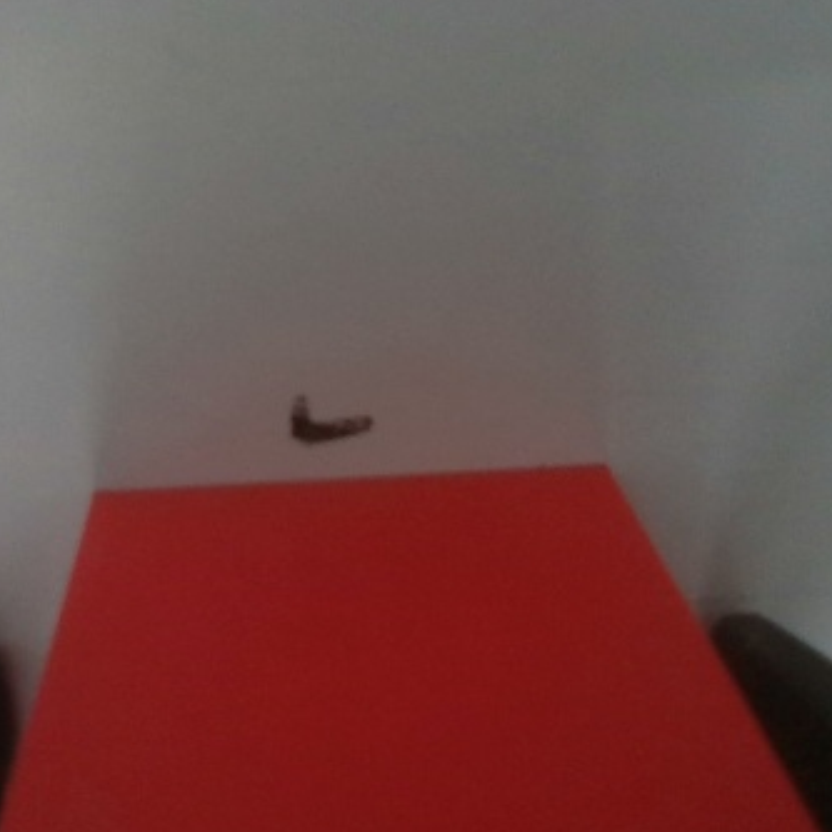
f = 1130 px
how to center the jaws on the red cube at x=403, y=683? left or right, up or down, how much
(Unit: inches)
0.0 inches to the right and 0.9 inches up in the gripper's own frame.
